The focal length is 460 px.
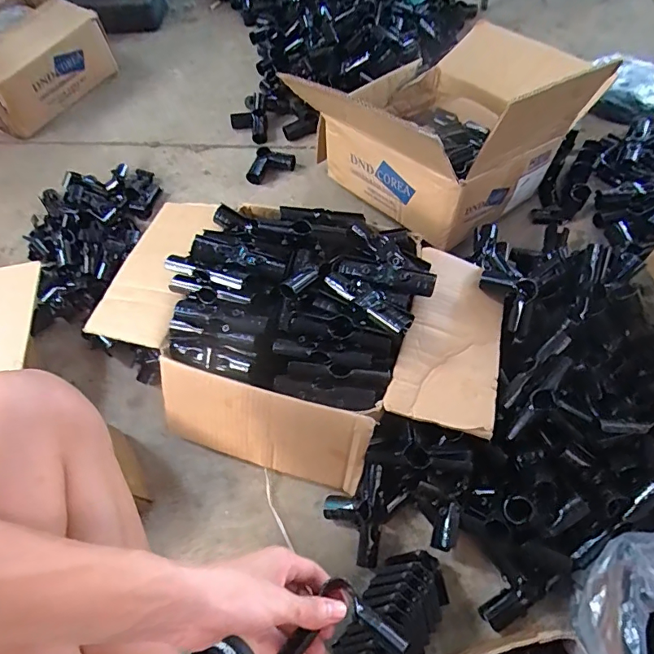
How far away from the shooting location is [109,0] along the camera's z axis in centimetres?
131.4

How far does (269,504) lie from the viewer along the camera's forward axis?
25.64 inches

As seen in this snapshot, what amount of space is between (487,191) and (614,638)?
1.952ft

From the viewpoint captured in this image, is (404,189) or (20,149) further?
(20,149)

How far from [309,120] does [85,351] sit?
657mm

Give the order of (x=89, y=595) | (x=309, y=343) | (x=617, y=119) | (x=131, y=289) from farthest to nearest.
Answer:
(x=617, y=119)
(x=131, y=289)
(x=309, y=343)
(x=89, y=595)

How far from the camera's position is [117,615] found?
0.325 m

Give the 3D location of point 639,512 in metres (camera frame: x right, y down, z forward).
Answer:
(0.362, 0.215, 0.538)

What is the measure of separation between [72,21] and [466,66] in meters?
0.843

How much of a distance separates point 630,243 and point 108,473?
2.852 feet

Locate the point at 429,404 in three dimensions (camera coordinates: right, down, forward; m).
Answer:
(0.131, 0.099, 0.589)

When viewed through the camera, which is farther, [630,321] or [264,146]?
[264,146]

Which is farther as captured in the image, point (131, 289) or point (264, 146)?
point (264, 146)

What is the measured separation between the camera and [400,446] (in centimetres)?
59.3

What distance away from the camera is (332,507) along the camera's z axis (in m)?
0.631

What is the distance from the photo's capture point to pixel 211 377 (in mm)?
616

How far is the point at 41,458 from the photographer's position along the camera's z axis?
38.1cm

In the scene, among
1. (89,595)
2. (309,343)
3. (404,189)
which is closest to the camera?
(89,595)

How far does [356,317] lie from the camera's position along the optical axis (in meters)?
0.597

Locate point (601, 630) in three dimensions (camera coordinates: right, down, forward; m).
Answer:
(0.280, 0.310, 0.474)

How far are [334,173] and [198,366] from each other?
50.0cm

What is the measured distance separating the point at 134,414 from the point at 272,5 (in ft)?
3.803

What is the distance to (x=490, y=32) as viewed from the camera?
894 millimetres
